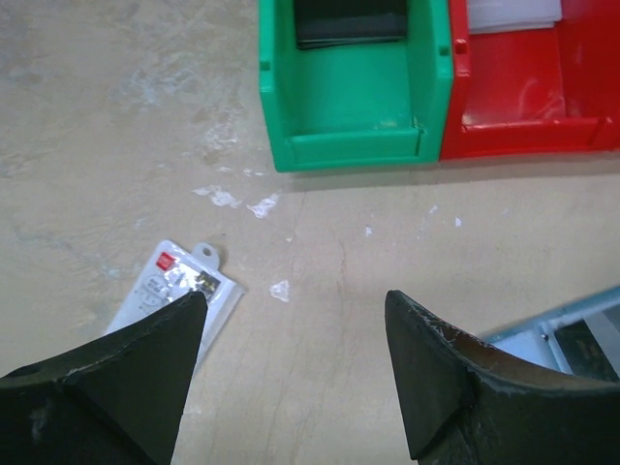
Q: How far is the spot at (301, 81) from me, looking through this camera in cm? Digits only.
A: 31.6
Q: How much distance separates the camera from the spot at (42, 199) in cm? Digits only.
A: 32.7
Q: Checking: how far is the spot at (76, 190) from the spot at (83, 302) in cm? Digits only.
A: 9.7
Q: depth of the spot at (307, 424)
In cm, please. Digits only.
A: 29.6
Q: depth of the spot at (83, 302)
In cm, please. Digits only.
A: 31.6
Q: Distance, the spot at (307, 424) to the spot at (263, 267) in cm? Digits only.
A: 12.9
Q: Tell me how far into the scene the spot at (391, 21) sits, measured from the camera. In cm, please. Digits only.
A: 30.1
